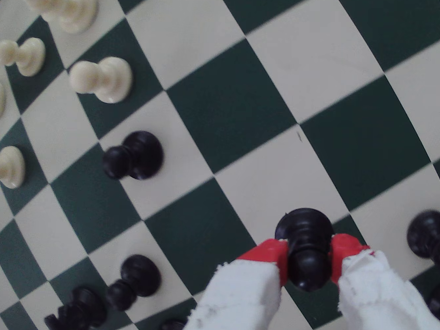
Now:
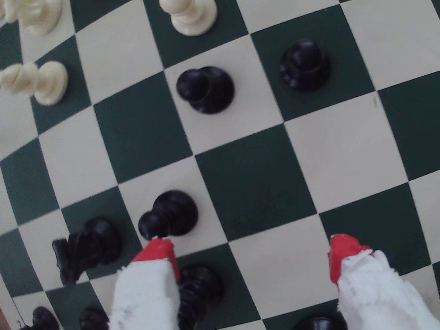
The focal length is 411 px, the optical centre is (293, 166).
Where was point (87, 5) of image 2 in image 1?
[25, 86]
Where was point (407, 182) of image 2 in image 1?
[349, 213]
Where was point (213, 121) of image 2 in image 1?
[151, 184]
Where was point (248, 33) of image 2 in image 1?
[163, 89]
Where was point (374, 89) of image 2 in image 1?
[296, 123]
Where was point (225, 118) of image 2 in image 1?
[161, 180]
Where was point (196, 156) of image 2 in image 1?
[144, 220]
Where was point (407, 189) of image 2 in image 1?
[350, 220]
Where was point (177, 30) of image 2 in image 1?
[101, 100]
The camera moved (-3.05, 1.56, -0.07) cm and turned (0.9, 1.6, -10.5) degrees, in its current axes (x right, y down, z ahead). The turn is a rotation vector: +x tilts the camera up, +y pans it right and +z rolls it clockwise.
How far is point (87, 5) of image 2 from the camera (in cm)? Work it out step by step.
Same point in image 1: (25, 86)
Lens distortion: too large to triangulate
Depth by eye ≈ 14.7 cm
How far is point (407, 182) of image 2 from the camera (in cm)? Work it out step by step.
Same point in image 1: (349, 213)
Lens distortion: small
With the camera's turn undone = (349, 213) rotated by (-0.9, -1.6, 10.5) degrees = (327, 228)
Parallax in x = 327 - 407 = -80 px
Pixels from centre = 327 - 293 = 34 px
Depth = (focal length × move right - pixels from centre × move ahead) / parallax = (411 × (-3.05) - 34 × (-0.07)) / (-80) = (-1253.55 - (-2.38)) / (-80) = -1251.17 / (-80) = 15.6 cm
